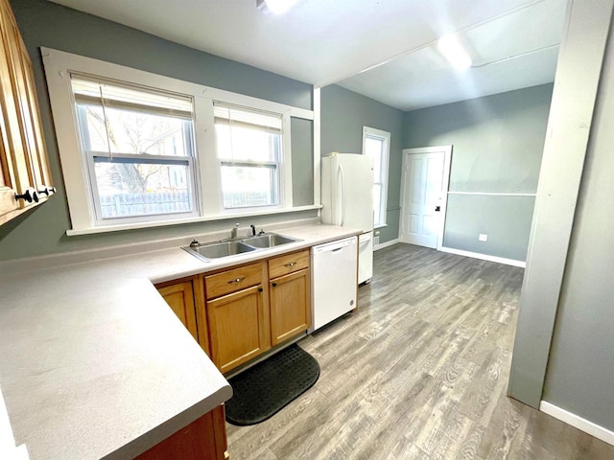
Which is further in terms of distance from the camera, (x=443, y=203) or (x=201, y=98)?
(x=443, y=203)

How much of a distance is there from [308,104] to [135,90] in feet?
5.47

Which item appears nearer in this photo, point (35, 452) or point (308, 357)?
point (35, 452)

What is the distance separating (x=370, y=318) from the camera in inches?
102

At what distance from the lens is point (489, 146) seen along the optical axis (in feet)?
13.3

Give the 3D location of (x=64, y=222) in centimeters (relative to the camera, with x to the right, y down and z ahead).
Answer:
(-158, -5, 164)

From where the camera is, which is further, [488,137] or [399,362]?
[488,137]

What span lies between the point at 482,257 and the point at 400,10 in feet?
13.4

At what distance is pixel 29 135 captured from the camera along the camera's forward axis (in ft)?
3.50

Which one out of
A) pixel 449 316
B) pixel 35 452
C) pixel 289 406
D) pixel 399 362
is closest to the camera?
pixel 35 452

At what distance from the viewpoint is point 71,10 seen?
5.08 ft

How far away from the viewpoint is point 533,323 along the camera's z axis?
59.0 inches

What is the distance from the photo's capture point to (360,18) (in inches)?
66.5

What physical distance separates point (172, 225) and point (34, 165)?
102cm

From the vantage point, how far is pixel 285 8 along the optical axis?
58.8 inches

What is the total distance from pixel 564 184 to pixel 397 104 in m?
3.69

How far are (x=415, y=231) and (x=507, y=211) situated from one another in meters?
1.55

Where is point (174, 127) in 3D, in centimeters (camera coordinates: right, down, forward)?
(-108, -83, 204)

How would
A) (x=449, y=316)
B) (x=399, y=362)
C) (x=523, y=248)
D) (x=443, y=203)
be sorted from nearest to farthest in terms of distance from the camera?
1. (x=399, y=362)
2. (x=449, y=316)
3. (x=523, y=248)
4. (x=443, y=203)

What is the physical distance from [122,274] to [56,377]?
34.3 inches

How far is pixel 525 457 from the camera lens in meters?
1.30

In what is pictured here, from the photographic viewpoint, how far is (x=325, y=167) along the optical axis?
118 inches

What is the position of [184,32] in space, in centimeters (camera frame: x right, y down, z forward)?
(-88, -142, 180)
